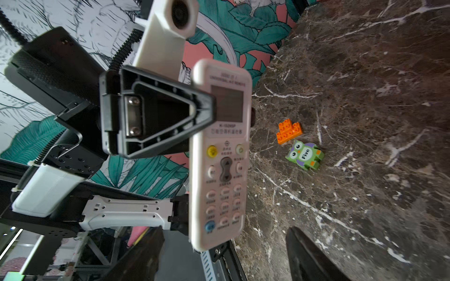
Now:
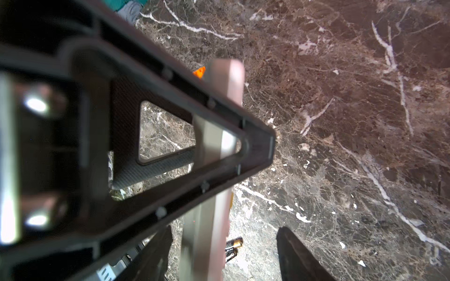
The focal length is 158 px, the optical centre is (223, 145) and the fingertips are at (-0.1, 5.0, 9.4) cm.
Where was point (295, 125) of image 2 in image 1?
[378, 157]
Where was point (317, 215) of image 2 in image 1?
[421, 256]
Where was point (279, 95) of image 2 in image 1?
[358, 132]
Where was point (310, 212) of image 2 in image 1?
[408, 250]
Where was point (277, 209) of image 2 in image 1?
[362, 240]
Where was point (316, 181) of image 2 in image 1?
[414, 215]
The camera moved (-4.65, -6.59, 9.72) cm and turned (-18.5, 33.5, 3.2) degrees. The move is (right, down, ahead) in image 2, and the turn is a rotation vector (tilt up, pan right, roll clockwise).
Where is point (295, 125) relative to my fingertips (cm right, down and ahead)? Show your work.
Match in image 1: (378, 157)
Lens distortion: small
Without the rotation = (378, 157) rotated by (18.5, -33.5, -3.2) degrees = (254, 103)
Disparity in x = 254 - 295 = -41 px
Pixels from centre = 254 - 223 = 31 px
Depth = (focal length * move right - pixels from centre * move ahead) / disparity = (158 * (-4.65) - 31 * 9.72) / (-41) = (-734.7 - 301.32) / (-41) = -1036.02 / (-41) = 25.3 cm
Right of the camera = (x - centre x) * depth / focal length = (295 - 223) * 25.3 / 158 = 11.5 cm
Down from the camera = (y - centre y) * depth / focal length = (125 - 145) * 25.3 / 158 = -3.2 cm
From the fingertips = (right, down, depth) - fingertips = (11.5, -3.2, 25.3) - (-0.1, 5.0, 9.4) = (11.6, -8.2, 15.9) cm
Would closing now pinch that exact spot? no
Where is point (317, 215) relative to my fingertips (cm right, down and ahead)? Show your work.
Match in image 1: (421, 256)
Lens distortion: small
Without the rotation = (421, 256) rotated by (18.5, -33.5, -3.2) degrees = (267, 164)
Disparity in y = 164 - 215 = -51 px
Pixels from centre = 164 - 145 = 19 px
Depth = (focal length * move down - pixels from centre * move ahead) / disparity = (158 * (-6.59) - 19 * 9.72) / (-51) = (-1041.22 - 184.68) / (-51) = -1225.9 / (-51) = 24.0 cm
Right of the camera ≈ 14.5 cm
Down from the camera ≈ 9.9 cm
From the fingertips = (right, down, depth) - fingertips = (14.5, 9.9, 24.0) - (-0.1, 5.0, 9.4) = (14.6, 4.9, 14.6) cm
Would closing now pinch that exact spot? no
